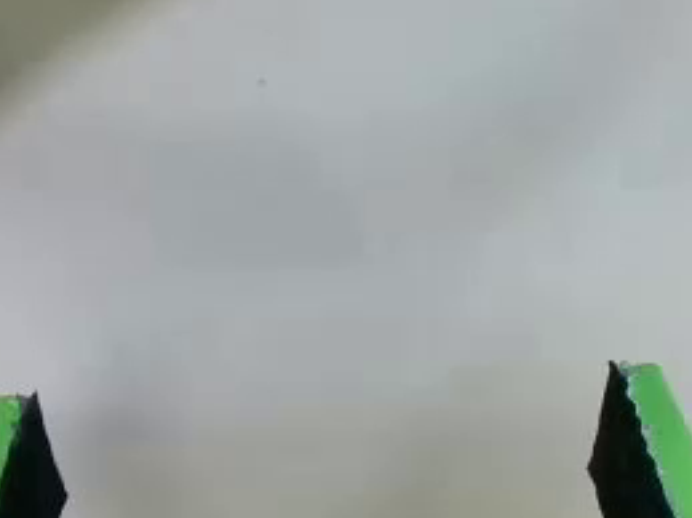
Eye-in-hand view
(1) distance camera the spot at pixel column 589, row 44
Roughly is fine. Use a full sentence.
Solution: From where the picture was taken, the spot at pixel column 589, row 44 is about 23 centimeters away.
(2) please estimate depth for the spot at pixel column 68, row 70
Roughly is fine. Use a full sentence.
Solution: The depth of the spot at pixel column 68, row 70 is 24 centimeters.
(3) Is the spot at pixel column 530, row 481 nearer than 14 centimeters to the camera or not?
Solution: Nope
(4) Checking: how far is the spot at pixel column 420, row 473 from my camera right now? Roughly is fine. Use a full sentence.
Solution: Along the camera's viewing axis, the spot at pixel column 420, row 473 is 24 centimeters out.
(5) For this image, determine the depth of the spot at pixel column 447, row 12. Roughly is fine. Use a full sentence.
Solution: The distance from the camera to the spot at pixel column 447, row 12 comes out to 23 centimeters.
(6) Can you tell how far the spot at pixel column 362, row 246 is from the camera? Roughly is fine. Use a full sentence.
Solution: The camera is separated from the spot at pixel column 362, row 246 by 24 centimeters.
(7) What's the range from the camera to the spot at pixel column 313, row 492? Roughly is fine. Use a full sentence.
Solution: From the viewpoint of this photo, the spot at pixel column 313, row 492 is 24 centimeters away.
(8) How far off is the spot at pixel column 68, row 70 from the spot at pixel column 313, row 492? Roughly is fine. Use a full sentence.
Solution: From the spot at pixel column 313, row 492 to the spot at pixel column 68, row 70 it is 13 centimeters.
